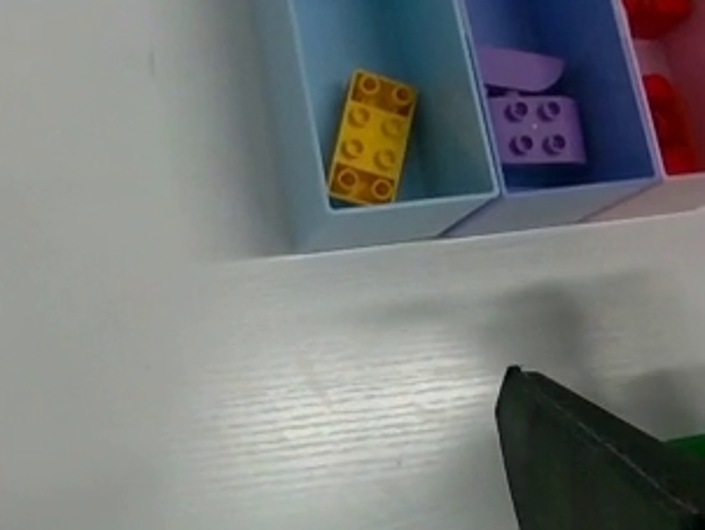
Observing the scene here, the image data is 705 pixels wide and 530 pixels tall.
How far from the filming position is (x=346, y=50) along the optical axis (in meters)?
0.448

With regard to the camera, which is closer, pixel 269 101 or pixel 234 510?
pixel 234 510

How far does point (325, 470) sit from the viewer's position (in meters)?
0.404

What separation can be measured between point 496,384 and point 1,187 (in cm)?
24.3

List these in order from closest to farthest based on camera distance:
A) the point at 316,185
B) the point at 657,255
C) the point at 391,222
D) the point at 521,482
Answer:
the point at 521,482, the point at 316,185, the point at 391,222, the point at 657,255

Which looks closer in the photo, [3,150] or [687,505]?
[687,505]

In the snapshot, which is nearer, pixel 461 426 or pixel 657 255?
pixel 461 426

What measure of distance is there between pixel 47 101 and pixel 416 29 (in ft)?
0.564

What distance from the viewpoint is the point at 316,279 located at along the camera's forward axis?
1.387 feet

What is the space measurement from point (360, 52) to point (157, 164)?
4.53 inches

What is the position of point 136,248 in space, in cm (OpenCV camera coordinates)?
(-9.7, -0.7, 40.3)

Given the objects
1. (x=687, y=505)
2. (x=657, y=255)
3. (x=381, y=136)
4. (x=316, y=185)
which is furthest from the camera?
(x=657, y=255)

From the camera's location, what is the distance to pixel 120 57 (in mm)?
421

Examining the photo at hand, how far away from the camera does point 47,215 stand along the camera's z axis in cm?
39.6

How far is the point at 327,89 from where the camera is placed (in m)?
0.442

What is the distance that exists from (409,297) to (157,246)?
0.119 meters

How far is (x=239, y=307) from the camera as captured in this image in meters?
0.410

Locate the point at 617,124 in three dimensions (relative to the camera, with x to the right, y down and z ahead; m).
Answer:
(0.117, -0.062, 0.417)

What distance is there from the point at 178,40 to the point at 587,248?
22.4 centimetres

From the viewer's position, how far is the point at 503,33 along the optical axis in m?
0.473

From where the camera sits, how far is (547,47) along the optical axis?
0.463m

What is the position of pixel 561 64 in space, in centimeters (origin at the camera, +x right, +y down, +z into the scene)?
(9.7, -9.4, 44.0)

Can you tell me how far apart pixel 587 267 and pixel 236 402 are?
18.6cm
